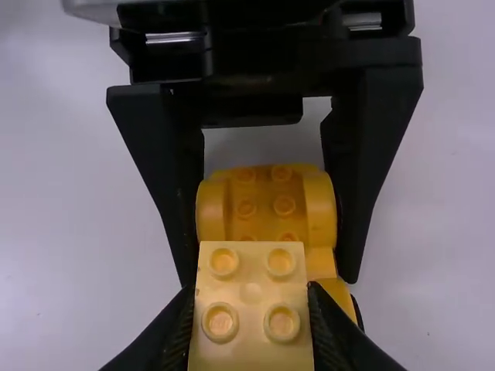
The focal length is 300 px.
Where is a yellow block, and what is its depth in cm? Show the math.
Position in the image: (251, 313)
Edge pixels: (195, 306), (307, 306)
Apparent size = 307 - 195 = 112 px
Actual size ≈ 3.1 cm
Distance from the camera = focal length · actual size / apparent size = 300 · 3.1 / 112 = 8.3 cm
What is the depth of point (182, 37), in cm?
9.9
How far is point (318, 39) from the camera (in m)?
0.09
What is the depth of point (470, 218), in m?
0.14
